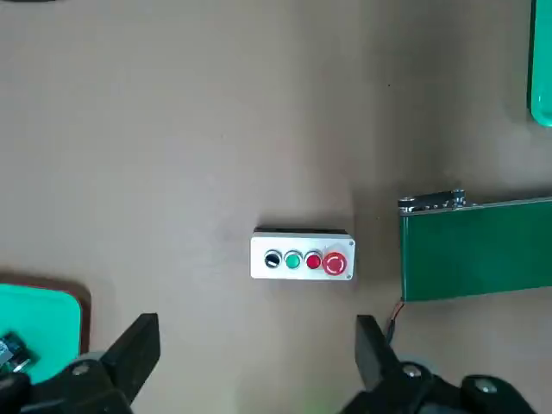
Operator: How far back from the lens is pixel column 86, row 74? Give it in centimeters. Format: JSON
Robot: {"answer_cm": 55.5}
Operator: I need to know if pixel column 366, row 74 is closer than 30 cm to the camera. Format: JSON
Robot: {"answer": false}
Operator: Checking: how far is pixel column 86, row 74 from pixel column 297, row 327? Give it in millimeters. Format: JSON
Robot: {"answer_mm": 585}
